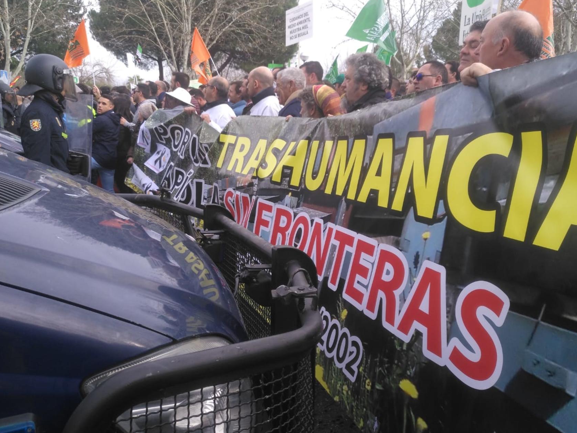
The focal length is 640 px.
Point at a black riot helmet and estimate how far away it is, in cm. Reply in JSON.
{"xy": [44, 74], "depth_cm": 437.5}
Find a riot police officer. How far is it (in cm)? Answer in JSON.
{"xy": [44, 112], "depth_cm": 442.0}
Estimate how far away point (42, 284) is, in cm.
204.5
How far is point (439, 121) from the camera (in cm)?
264.0
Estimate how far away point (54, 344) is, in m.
1.988
